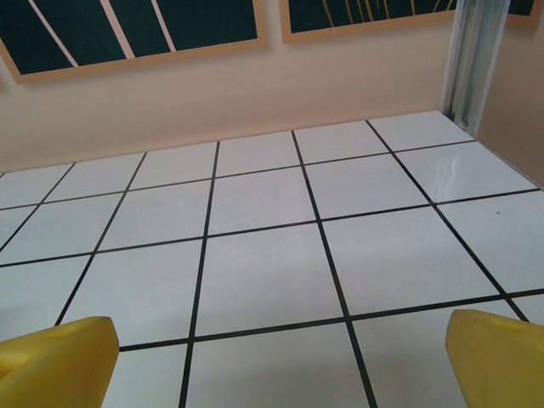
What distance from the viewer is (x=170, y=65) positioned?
1.423ft

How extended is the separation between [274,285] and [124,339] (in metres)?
0.106

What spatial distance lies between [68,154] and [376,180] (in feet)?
1.405

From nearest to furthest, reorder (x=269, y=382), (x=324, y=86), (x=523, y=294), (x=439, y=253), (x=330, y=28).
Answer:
(x=269, y=382) → (x=523, y=294) → (x=439, y=253) → (x=330, y=28) → (x=324, y=86)

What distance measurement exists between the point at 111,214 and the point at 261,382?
239 mm

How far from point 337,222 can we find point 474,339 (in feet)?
0.687

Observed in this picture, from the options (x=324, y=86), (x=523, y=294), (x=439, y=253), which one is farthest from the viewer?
(x=324, y=86)

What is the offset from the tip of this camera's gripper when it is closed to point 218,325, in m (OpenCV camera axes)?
(-0.037, 0.043, 0.126)

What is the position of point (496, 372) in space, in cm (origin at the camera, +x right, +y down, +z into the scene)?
(4.9, 3.6, 7.3)

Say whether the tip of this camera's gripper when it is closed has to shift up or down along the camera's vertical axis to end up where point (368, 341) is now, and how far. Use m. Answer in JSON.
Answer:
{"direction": "down", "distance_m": 0.045}

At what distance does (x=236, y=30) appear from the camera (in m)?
0.418

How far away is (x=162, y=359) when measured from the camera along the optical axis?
8.05 inches

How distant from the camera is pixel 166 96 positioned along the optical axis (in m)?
0.453

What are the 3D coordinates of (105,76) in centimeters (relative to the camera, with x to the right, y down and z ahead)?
(-21.7, -17.2, 43.5)

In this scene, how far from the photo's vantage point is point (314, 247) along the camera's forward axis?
10.52 inches

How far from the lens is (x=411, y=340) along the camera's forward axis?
0.194 m

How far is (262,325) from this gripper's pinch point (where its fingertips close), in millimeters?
130

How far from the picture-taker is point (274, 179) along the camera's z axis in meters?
0.357

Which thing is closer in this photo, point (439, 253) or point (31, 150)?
point (439, 253)

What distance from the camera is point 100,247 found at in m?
0.300

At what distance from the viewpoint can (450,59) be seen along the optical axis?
450 millimetres

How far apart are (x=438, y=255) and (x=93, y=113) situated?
0.457 meters

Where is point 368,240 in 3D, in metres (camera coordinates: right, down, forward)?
(0.077, 0.026, 0.266)

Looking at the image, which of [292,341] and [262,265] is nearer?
[292,341]

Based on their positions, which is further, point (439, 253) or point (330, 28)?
point (330, 28)

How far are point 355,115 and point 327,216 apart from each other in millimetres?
238

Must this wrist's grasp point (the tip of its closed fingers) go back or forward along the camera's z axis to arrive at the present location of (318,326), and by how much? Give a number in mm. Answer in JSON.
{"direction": "forward", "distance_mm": 117}
